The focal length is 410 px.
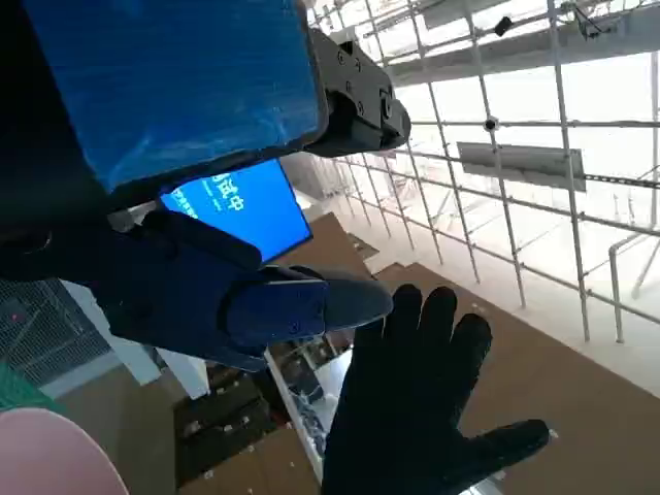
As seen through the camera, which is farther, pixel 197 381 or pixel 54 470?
pixel 197 381

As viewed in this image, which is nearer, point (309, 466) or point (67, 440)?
point (67, 440)

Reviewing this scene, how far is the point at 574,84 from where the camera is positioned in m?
2.390

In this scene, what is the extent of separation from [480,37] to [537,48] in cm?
49.3

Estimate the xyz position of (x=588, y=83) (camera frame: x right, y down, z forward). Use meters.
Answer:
(1.504, -0.969, 2.320)

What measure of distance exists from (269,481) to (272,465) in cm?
8.9

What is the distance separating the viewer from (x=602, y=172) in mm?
2470

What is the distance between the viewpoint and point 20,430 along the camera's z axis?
273 millimetres

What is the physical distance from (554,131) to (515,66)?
50.1 centimetres

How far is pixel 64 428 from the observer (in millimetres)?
288

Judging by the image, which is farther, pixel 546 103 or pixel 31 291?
pixel 546 103

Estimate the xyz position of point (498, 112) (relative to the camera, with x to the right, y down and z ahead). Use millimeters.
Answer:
(1265, -1022, 2995)

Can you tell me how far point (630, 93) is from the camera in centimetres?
214.3

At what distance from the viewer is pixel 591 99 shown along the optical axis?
2.341 meters

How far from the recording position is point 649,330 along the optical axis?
2477mm

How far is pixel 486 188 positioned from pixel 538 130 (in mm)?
745

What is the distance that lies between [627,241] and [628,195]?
296mm

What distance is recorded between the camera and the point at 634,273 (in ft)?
8.293

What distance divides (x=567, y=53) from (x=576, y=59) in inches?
2.78

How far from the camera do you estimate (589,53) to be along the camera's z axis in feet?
7.095

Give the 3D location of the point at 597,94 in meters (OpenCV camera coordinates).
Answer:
(1.544, -0.895, 2.299)

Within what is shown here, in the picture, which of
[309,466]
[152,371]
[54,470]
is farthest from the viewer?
[309,466]

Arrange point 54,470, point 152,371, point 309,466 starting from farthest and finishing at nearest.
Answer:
point 309,466 → point 152,371 → point 54,470
